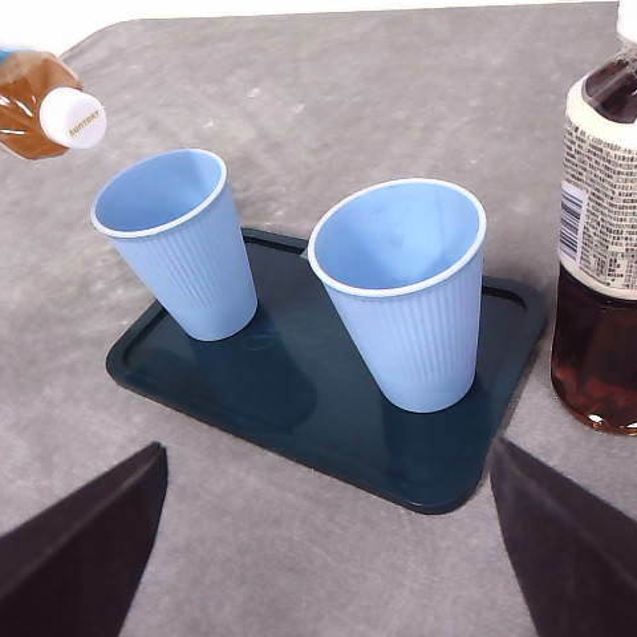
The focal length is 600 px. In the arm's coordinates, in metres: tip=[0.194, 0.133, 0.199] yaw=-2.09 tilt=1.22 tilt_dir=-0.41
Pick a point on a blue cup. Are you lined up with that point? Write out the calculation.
Blue cup: pixel (167, 199)
Going straight down, the gripper lands: below the image
Gap right in the image: about -0.127 m
Gap up in the image: about 0.265 m
Image right, in the arm's axes = (cos(yaw), sin(yaw)) = (cos(-2.09), sin(-2.09)) = (-0.496, -0.868)
Image up, in the arm's axes = (-sin(yaw), cos(yaw)) = (0.868, -0.496)
Move = gap right * image right + gap up * image up = -0.127 * (-0.496, -0.868) + 0.265 * (0.868, -0.496) = (0.293, -0.021) m
New position = tip + move = (0.194, 0.133) + (0.293, -0.021) = (0.487, 0.112) m
Distance to move = sqrt(0.293^2 + (-0.021)^2) = 0.294 m
Lined up (within 0.02 m)? 0.294 >= 0.02, so no
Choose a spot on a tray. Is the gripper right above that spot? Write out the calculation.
Tray: pixel (285, 385)
Going straight down, the gripper lands: below the image
Gap right in the image: about -0.073 m
Gap up in the image: about 0.172 m
Image right, in the arm's axes = (cos(yaw), sin(yaw)) = (cos(-2.09), sin(-2.09)) = (-0.496, -0.868)
Image up, in the arm's axes = (-sin(yaw), cos(yaw)) = (0.868, -0.496)
Move = gap right * image right + gap up * image up = -0.073 * (-0.496, -0.868) + 0.172 * (0.868, -0.496) = (0.186, -0.022) m
New position = tip + move = (0.194, 0.133) + (0.186, -0.022) = (0.380, 0.111) m
Distance to move = sqrt(0.186^2 + (-0.022)^2) = 0.187 m
Lined up (within 0.02 m)? 0.187 >= 0.02, so no
